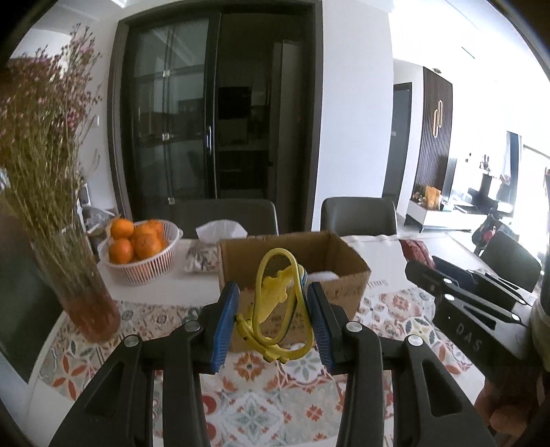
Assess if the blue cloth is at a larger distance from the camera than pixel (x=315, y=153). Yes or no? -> No blue cloth in view, so I can't say.
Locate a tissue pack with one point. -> (x=203, y=254)
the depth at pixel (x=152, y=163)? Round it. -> Relative to the camera, pixel (x=152, y=163) sits at a depth of 1.4 meters.
